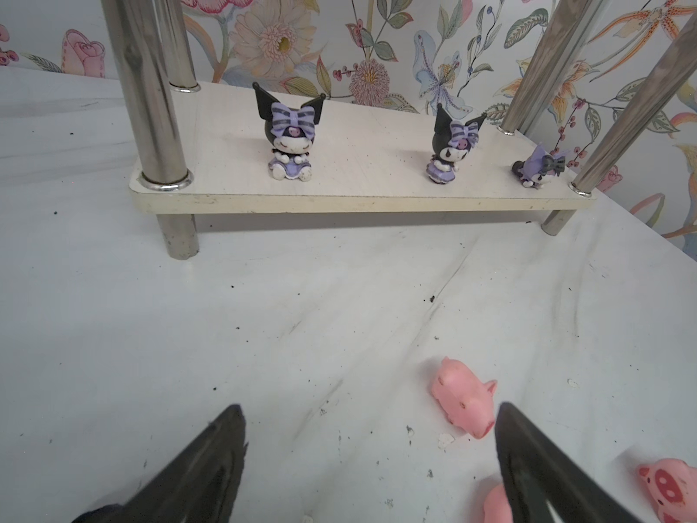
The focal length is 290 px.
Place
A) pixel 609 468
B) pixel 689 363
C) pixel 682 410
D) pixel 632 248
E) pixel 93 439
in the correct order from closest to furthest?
1. pixel 93 439
2. pixel 609 468
3. pixel 682 410
4. pixel 689 363
5. pixel 632 248

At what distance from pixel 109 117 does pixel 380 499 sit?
1.499ft

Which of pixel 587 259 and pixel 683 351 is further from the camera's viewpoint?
pixel 587 259

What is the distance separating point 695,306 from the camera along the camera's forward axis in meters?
0.36

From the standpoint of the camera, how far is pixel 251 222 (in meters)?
0.29

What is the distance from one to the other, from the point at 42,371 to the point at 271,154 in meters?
0.20

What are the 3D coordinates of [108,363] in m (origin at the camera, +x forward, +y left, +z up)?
(0.190, 0.143, -0.057)

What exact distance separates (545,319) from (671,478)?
13.4 cm

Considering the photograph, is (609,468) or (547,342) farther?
(547,342)

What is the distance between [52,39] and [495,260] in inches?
25.36

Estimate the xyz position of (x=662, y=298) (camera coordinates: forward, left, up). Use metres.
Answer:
(0.355, -0.414, -0.046)

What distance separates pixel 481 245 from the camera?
349 mm

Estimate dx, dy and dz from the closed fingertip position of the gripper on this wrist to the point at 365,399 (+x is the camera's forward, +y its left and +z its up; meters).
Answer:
(0.108, -0.006, -0.039)

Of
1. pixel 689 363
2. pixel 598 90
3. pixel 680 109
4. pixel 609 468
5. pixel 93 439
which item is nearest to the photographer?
pixel 93 439

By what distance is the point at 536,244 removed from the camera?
0.38m

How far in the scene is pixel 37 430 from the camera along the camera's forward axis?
0.16m

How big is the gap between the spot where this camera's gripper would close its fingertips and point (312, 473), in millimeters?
102

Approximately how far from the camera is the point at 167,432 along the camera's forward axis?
0.565 ft

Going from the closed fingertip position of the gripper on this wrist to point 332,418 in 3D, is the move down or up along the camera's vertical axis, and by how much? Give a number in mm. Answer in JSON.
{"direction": "down", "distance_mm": 45}

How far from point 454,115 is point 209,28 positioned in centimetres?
54.0

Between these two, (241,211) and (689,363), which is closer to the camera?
(241,211)

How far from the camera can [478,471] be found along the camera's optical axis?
0.18m

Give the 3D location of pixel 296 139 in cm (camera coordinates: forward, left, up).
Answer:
(21.6, 3.7, 8.3)

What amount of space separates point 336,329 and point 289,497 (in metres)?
0.10

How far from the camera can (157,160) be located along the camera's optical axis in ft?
0.63

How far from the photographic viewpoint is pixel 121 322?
208mm

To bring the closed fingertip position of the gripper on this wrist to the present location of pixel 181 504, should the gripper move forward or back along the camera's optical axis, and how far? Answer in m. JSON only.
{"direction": "back", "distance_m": 0.026}
